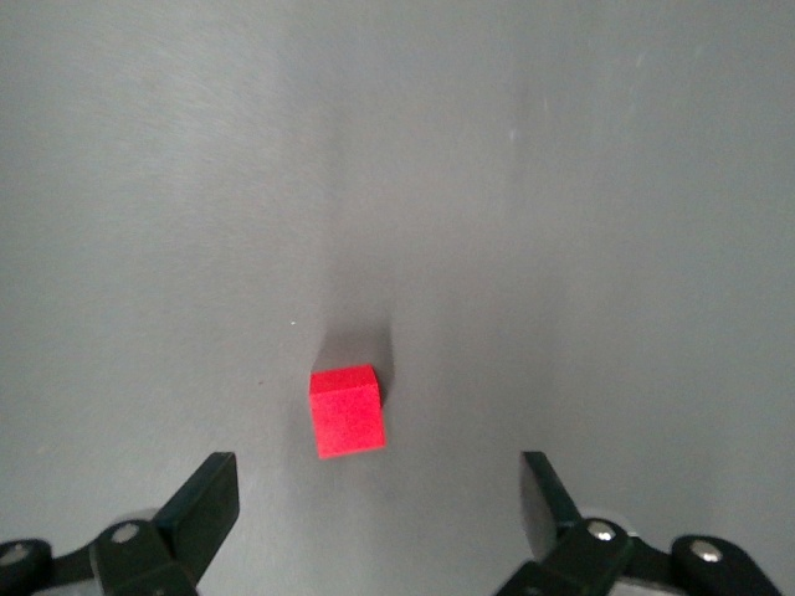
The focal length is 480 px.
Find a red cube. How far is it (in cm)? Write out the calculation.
Position in the image: (343, 394)
Opposite edges: (340, 369), (353, 453)
Apparent size = sqrt((353 - 340)**2 + (453 - 369)**2) = 85 px
Physical size ~ 4.5 cm
Distance from the camera = focal length * physical size / apparent size = 480 * 4.5 / 85 = 25.4 cm
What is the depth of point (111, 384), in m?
0.25
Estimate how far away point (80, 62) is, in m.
0.23
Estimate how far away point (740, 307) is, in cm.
30.5
